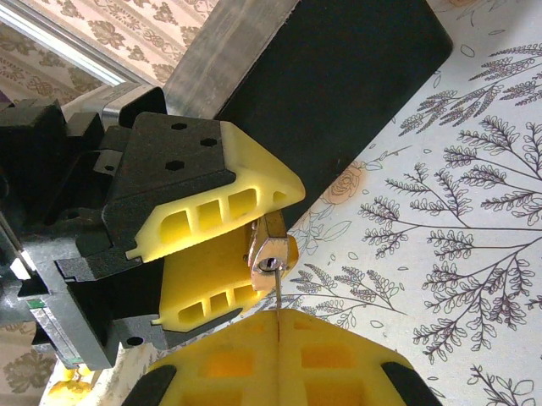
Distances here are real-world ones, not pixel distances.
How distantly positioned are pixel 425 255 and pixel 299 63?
10.5cm

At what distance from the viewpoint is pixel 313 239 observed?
0.654 ft

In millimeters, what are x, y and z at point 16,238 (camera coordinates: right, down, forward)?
(-69, 10, 88)

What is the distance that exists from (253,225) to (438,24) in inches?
5.70

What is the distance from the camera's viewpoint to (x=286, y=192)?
120mm

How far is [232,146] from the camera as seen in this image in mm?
112

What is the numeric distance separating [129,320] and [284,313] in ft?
0.212

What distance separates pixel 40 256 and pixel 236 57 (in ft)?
0.438

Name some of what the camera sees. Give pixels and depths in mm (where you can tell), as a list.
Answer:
- padlock [271,255]: 117 mm
- thin key [277,293]

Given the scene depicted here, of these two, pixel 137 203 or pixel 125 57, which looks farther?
pixel 125 57

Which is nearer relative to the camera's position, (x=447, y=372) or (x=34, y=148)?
(x=34, y=148)

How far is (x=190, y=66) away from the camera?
257 mm

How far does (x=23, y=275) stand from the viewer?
9.6 centimetres

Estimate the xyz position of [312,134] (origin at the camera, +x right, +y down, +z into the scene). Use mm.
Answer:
(22, -37, 182)

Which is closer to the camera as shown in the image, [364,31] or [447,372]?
[447,372]

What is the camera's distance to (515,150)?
132mm

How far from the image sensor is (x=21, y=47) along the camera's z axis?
2.132 ft

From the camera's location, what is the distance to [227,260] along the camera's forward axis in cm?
13.5
